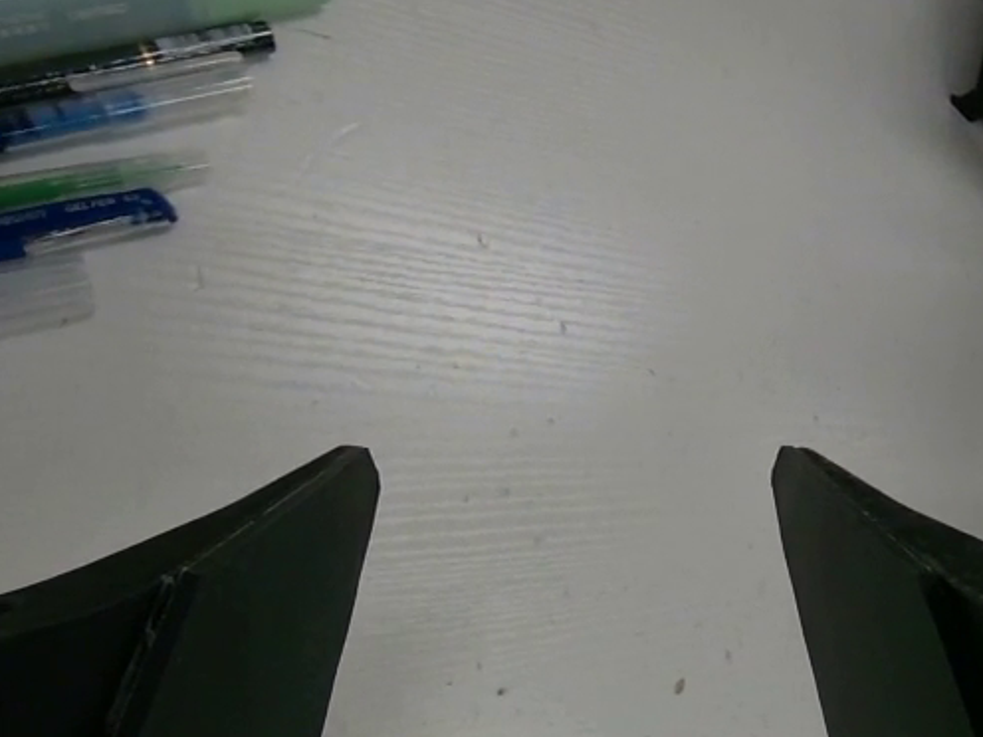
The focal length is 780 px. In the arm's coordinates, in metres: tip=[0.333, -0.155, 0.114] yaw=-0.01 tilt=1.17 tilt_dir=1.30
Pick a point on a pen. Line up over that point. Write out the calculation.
Pen: at (135, 62)
Spot straight below the gripper: (406, 495)
Offset right in the image ≈ -0.084 m
Offset up in the image ≈ 0.113 m
Image right, in the arm's axes = (cos(yaw), sin(yaw)) = (cos(-0.01), sin(-0.01)) = (1.000, -0.010)
Image up, in the arm's axes = (-sin(yaw), cos(yaw)) = (0.010, 1.000)
Move = offset right × image right + offset up × image up = -0.084 × (1.000, -0.010) + 0.113 × (0.010, 1.000) = (-0.083, 0.114) m
Target = tip + move = (0.333, -0.155) + (-0.083, 0.114) = (0.250, -0.041) m
Distance to move = √((-0.083)² + 0.114²) = 0.141 m
Lined up before the move (within 0.02 m)? 0.141 ≥ 0.02, so no
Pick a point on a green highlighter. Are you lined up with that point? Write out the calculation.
Green highlighter: at (163, 171)
Spot straight below the gripper: (406, 495)
Offset right in the image ≈ -0.075 m
Offset up in the image ≈ 0.086 m
Image right, in the arm's axes = (cos(yaw), sin(yaw)) = (cos(-0.01), sin(-0.01)) = (1.000, -0.010)
Image up, in the arm's axes = (-sin(yaw), cos(yaw)) = (0.010, 1.000)
Move = offset right × image right + offset up × image up = -0.075 × (1.000, -0.010) + 0.086 × (0.010, 1.000) = (-0.074, 0.087) m
Target = tip + move = (0.333, -0.155) + (-0.074, 0.087) = (0.259, -0.068) m
Distance to move = √((-0.074)² + 0.087²) = 0.114 m
Lined up (within 0.02 m)? 0.114 ≥ 0.02, so no
